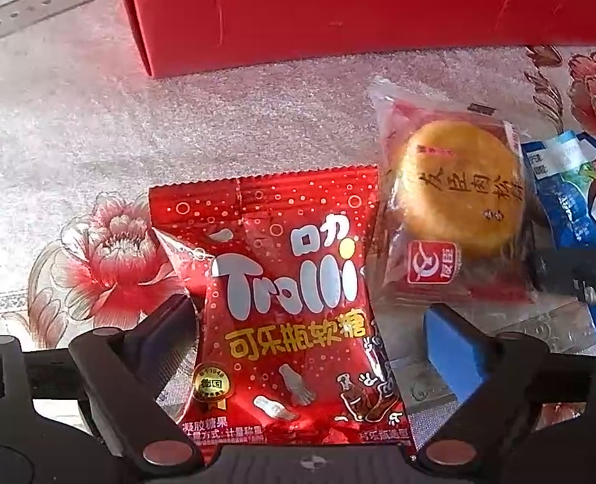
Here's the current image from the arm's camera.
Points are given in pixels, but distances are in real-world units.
Input: Can you estimate how far point (x=13, y=272) is from point (x=417, y=10)? A rough figure will do. Write numbers in words.
Output: Twenty centimetres
Input: Which one is more distant from the lens: point (x=419, y=134) or point (x=395, y=58)?
Output: Point (x=395, y=58)
Input: What is the depth separation between point (x=417, y=10) and point (x=592, y=72), the farther of the two? A rough figure will do. Write numbers in words.
Output: Three centimetres
Input: For this image, determine the depth of point (x=13, y=272). A rough figure will do. Write numbers in words.
Output: Sixteen centimetres
